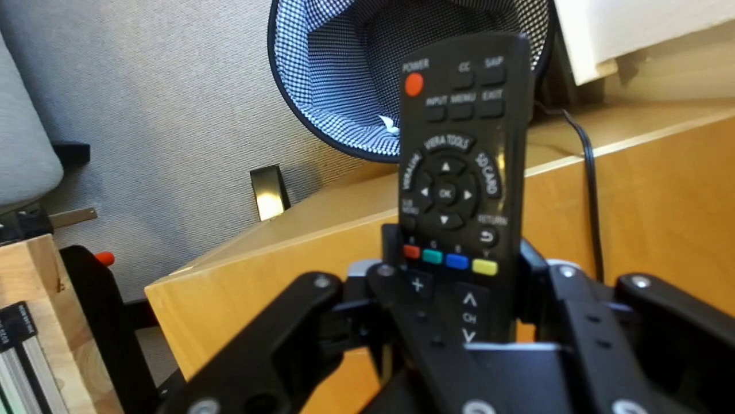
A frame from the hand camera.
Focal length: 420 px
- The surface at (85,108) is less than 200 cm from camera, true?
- Yes
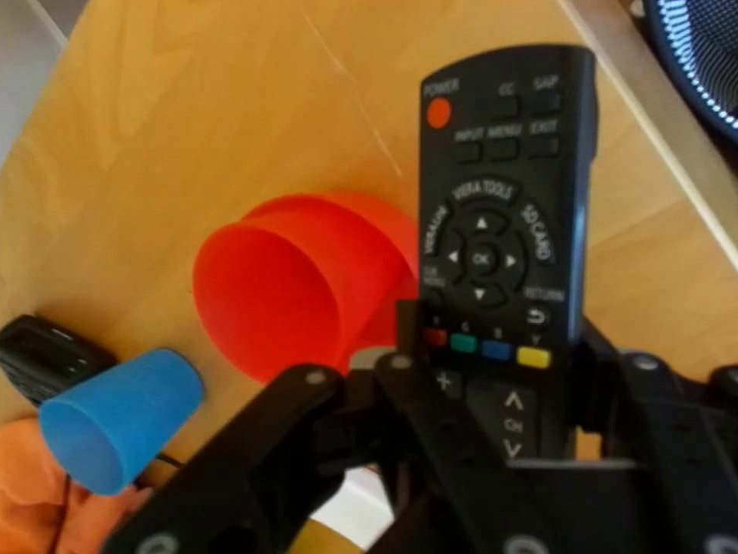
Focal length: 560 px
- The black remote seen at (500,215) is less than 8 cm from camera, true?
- No
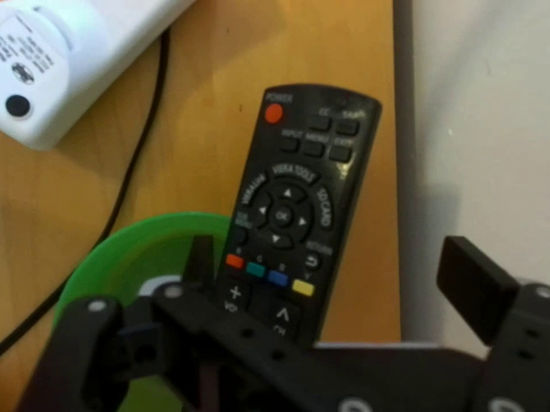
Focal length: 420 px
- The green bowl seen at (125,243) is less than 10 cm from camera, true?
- No
